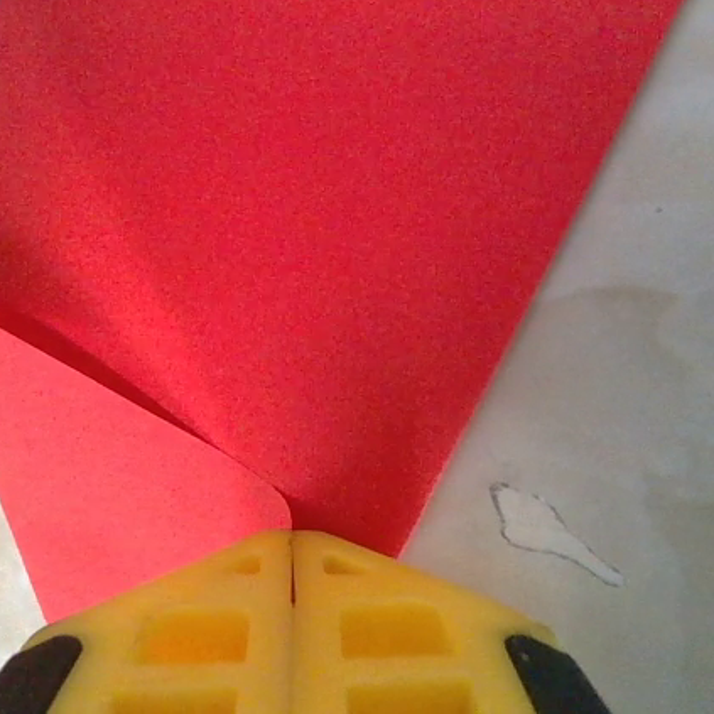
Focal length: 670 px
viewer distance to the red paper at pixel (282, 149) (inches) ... 3.6
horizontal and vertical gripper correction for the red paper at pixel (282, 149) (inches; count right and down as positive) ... (+0.0, -2.1)
